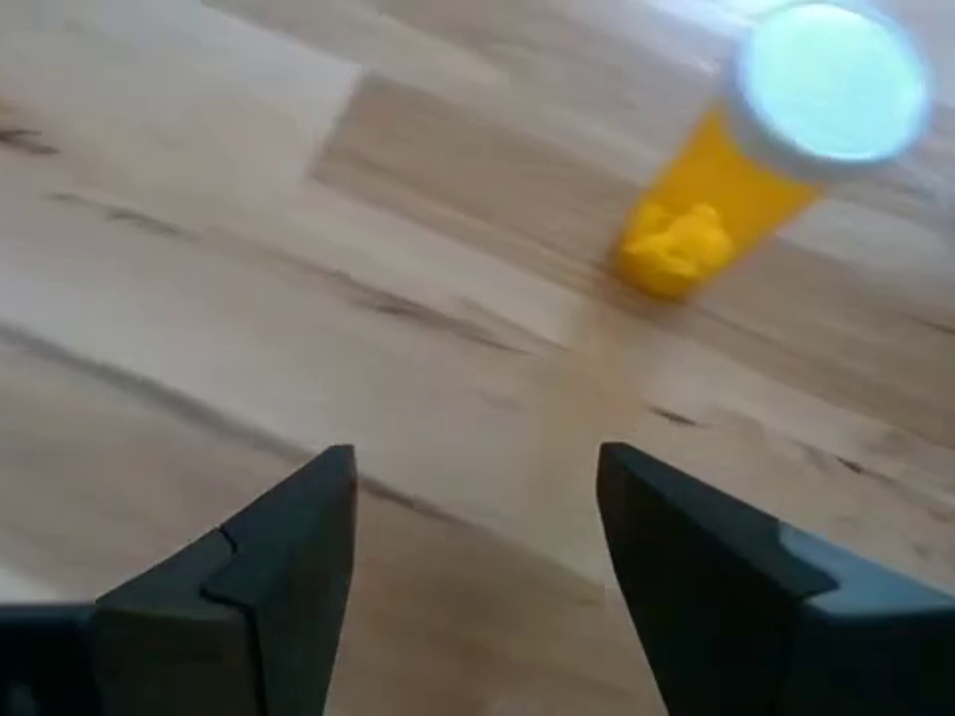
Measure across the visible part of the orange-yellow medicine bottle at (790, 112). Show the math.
True size ≈ 6.0 cm
Edges: (630, 218), (904, 38)
Apparent size = sqrt((904 - 630)^2 + (218 - 38)^2) = 328 px
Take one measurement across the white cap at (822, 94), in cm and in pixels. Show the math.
True size ≈ 2.6 cm
Edges: (729, 94), (930, 94)
Apparent size = 930 - 729 = 201 px
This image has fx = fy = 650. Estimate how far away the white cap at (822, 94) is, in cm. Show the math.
Depth = focal length * true size / apparent size = 650 * 2.6 / 201 = 8.4 cm
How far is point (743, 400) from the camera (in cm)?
13.9
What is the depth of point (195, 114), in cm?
15.0
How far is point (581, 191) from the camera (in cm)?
15.0
